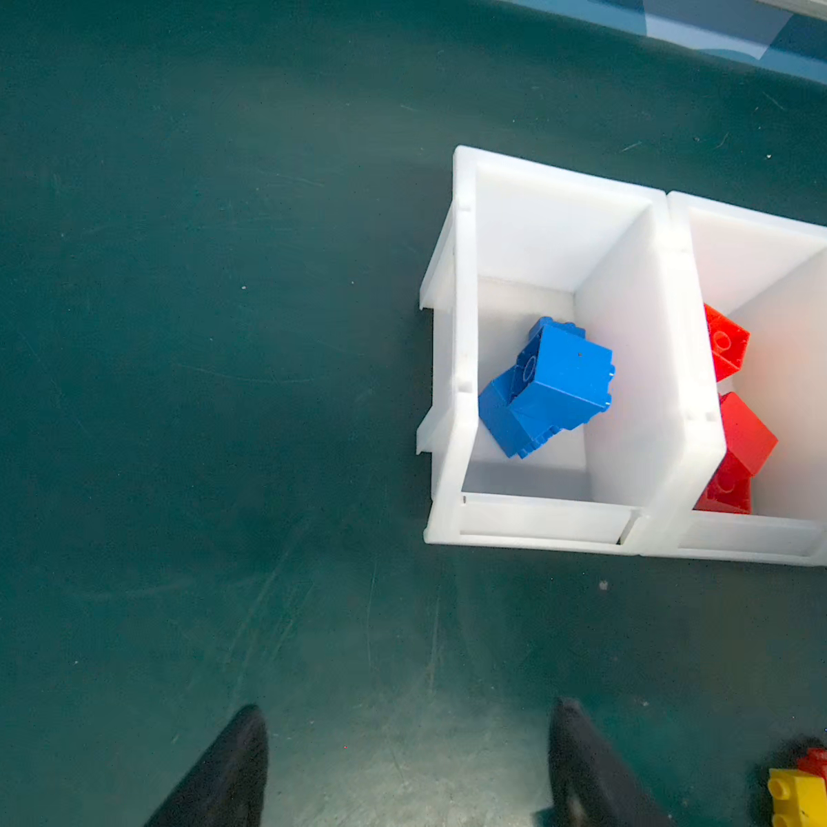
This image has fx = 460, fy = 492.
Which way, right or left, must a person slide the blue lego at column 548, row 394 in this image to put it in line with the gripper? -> Left.
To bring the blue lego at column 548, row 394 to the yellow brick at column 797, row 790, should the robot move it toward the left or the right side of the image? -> Right.
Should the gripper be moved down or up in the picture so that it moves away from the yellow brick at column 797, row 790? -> Up.
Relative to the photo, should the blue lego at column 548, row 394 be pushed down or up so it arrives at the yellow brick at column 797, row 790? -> Down.
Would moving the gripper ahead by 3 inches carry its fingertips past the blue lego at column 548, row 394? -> No.
